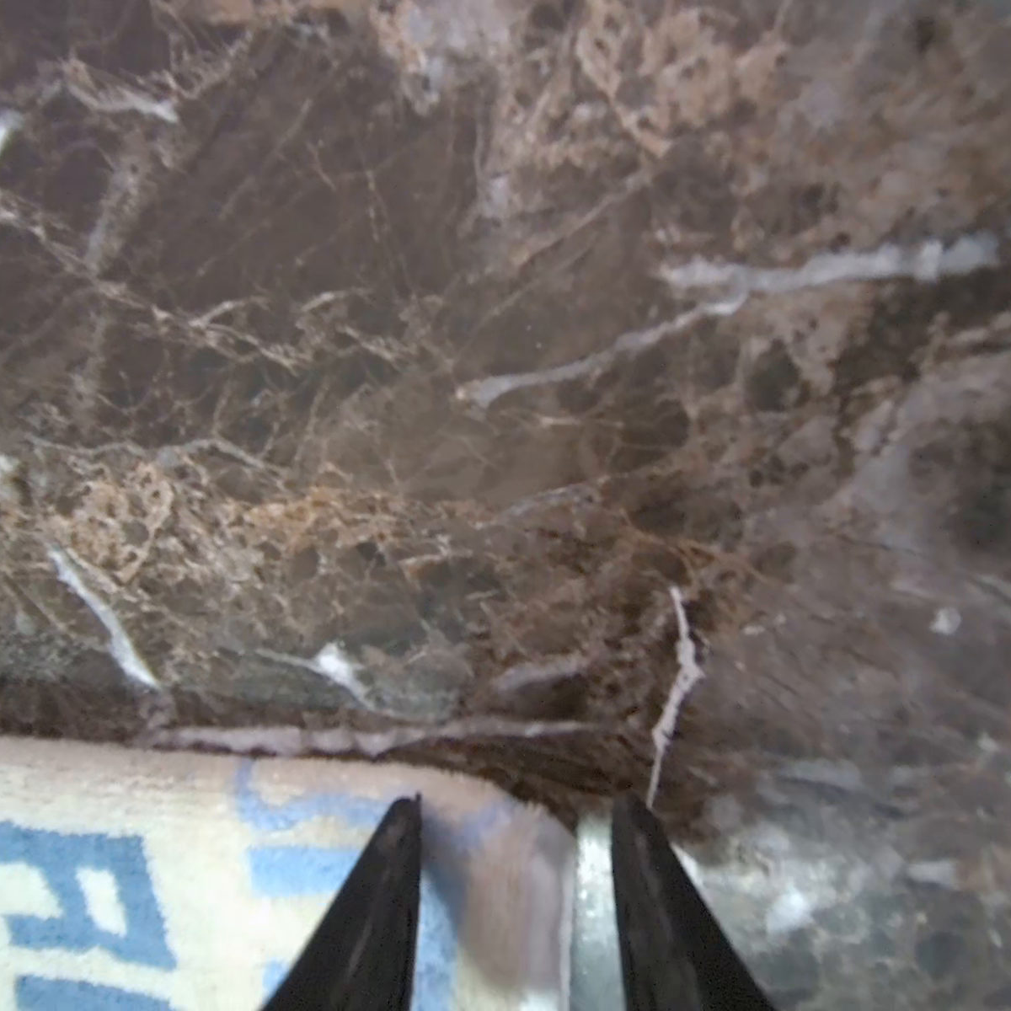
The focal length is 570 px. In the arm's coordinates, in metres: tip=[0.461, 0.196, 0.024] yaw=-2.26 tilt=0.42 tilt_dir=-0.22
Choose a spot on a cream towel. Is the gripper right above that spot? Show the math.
Cream towel: at (60, 858)
Going straight down, the gripper lands at: (508, 826)
Error right in the picture ≈ -0.088 m
Error up in the picture ≈ -0.014 m
Picture right, in the arm's axes = (cos(yaw), sin(yaw)) = (cos(-2.26), sin(-2.26)) = (-0.636, -0.772)
Picture up, in the arm's axes = (-sin(yaw), cos(yaw)) = (0.772, -0.636)
Move = error right * picture right + error up * picture up = -0.088 * (-0.636, -0.772) + (-0.014) * (0.772, -0.636) = (0.045, 0.077) m
New position = tip + move = (0.461, 0.196) + (0.045, 0.077) = (0.506, 0.273) m
Distance to move = sqrt(0.045^2 + 0.077^2) = 0.089 m
Lined up (within 0.02 m)? 0.089 >= 0.02, so no
